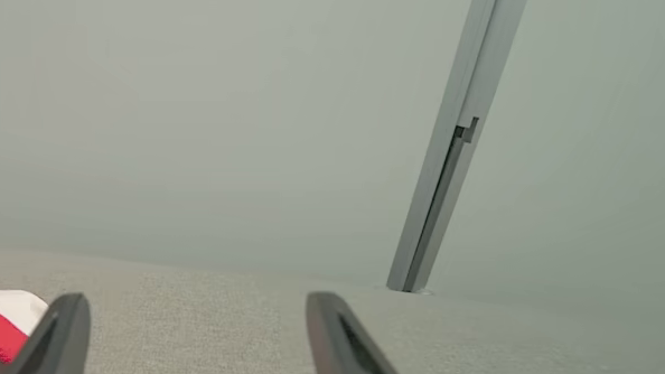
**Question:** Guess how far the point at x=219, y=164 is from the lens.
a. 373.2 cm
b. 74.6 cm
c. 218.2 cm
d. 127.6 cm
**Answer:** b

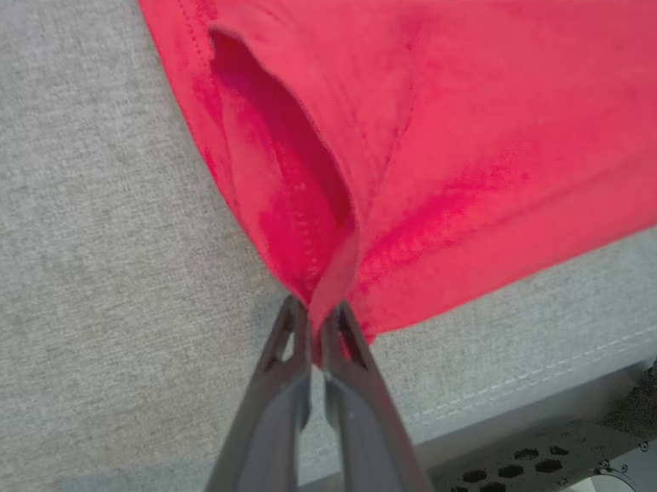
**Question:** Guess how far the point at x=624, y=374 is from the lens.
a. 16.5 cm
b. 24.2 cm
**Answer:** a

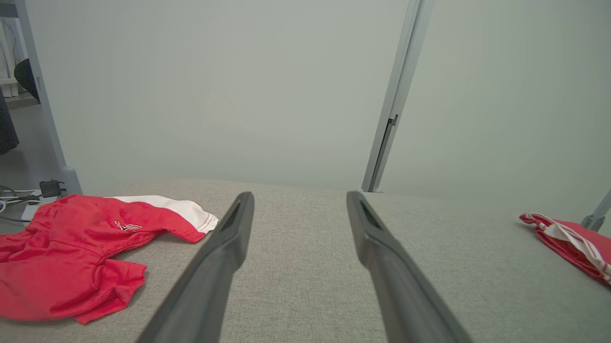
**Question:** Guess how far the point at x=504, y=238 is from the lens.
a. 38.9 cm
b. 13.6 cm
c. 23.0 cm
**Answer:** a

